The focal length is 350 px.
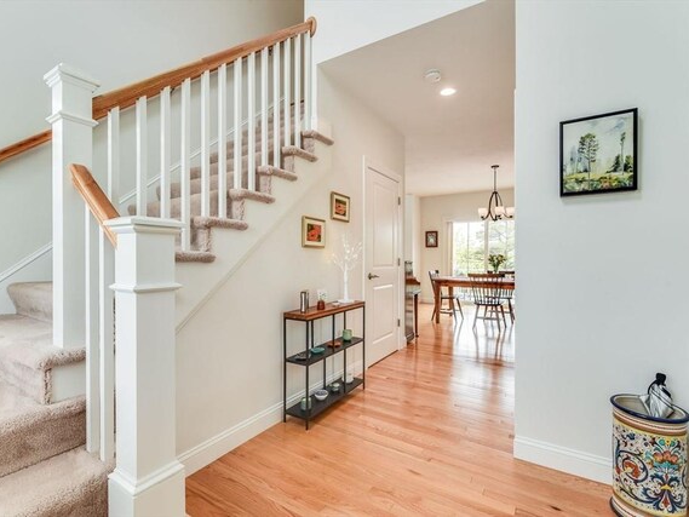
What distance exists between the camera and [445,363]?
3592mm

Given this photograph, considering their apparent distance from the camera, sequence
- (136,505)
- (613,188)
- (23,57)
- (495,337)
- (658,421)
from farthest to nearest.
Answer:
(495,337) → (23,57) → (613,188) → (658,421) → (136,505)

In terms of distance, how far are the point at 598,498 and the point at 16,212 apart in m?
3.50

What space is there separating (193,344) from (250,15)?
3.31 metres

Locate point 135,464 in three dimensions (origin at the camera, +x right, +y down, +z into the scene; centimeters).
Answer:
(-64, 63, 106)

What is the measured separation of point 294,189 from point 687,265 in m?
2.14

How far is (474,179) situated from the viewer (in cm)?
669

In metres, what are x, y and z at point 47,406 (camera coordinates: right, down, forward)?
(-1.03, 0.51, 1.21)

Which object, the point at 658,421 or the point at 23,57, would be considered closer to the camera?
the point at 658,421

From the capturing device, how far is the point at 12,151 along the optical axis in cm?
200

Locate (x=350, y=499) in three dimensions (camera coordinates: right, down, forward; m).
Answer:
(0.03, 1.11, 1.61)

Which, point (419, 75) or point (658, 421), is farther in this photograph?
point (419, 75)

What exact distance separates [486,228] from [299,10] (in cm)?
579

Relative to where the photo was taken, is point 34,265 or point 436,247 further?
point 436,247

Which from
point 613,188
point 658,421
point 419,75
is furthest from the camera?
point 419,75

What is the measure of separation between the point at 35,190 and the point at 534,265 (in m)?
3.03

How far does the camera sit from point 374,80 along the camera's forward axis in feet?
9.57

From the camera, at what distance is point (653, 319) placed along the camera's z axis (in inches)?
64.5

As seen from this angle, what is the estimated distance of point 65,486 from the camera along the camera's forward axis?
3.52ft

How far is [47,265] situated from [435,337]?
4.16 meters

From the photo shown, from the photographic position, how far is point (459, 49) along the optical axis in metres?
2.46

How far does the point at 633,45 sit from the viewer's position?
5.46 ft

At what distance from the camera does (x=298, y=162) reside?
2495 millimetres
